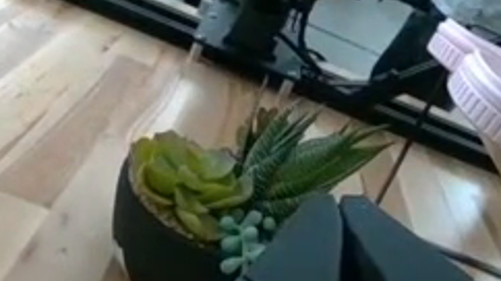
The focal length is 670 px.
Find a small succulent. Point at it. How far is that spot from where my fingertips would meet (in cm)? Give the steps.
Where the fingertips would meet: pixel (350, 230), depth ≈ 11.0 cm
Small succulent: pixel (189, 186), depth ≈ 33.6 cm
Ahead = object depth - fingertip depth = 33.6 - 11.0 = 22.6 cm
Right of the fingertips ≈ -6.0 cm
Down from the fingertips ≈ 1.8 cm
Total distance = √(ahead² + right² + down²) = √(22.6² + (-6.0)² + 1.8²) = 23.5 cm
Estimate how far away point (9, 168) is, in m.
0.417
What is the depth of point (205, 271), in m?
0.333
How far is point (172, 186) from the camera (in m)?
0.333
